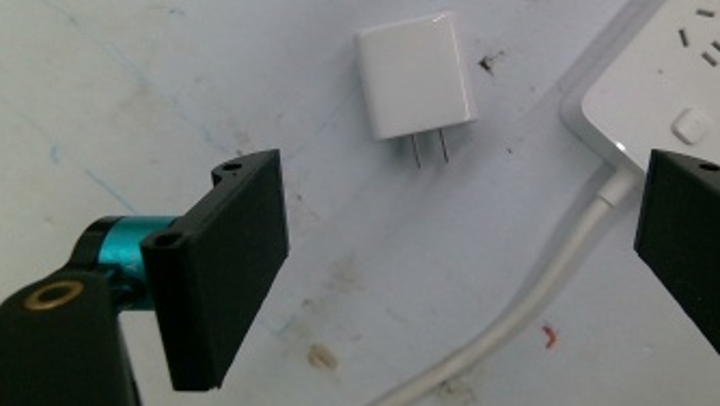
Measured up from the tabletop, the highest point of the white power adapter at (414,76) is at 1 in.
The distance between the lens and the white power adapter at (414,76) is 8 in.
